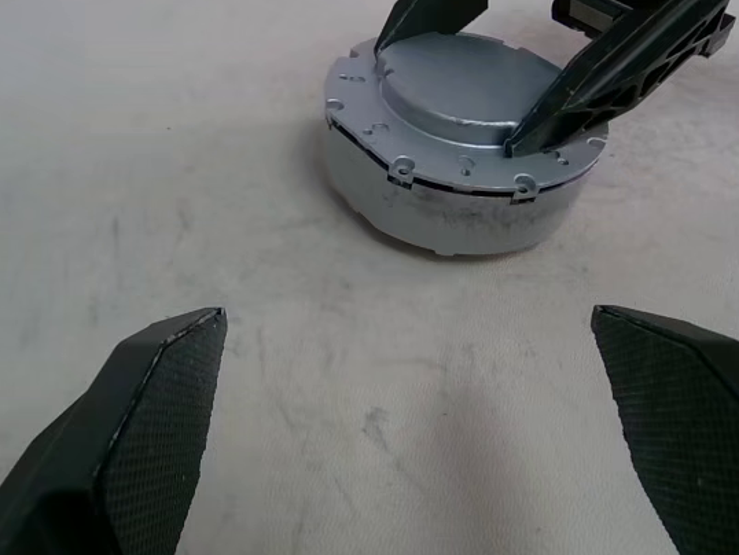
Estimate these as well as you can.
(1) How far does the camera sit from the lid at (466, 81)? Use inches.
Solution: about 7 in
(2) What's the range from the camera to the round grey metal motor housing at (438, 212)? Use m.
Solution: about 0.16 m
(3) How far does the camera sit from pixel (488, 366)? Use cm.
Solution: about 16 cm
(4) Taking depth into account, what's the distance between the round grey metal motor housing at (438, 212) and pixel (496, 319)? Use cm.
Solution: about 4 cm
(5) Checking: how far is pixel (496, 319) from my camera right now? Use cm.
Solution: about 17 cm
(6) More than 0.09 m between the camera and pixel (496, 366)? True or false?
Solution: true
